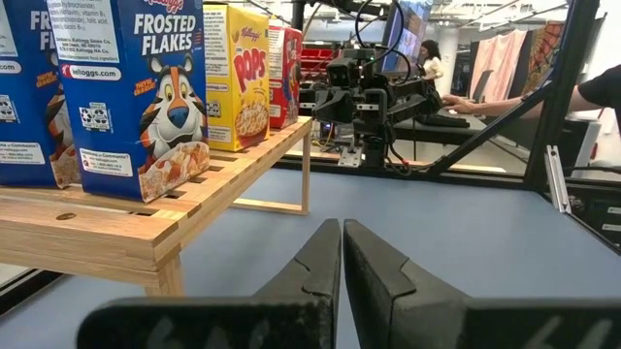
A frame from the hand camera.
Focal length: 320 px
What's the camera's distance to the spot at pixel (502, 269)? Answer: Approx. 418 mm
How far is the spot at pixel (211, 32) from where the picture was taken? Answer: Approx. 251 mm
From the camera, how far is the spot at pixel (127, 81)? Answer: Approx. 151 mm
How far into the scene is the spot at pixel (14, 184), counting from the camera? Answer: Approx. 184 mm
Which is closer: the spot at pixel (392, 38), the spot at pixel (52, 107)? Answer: The spot at pixel (52, 107)
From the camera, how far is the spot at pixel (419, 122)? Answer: Approx. 1133 mm
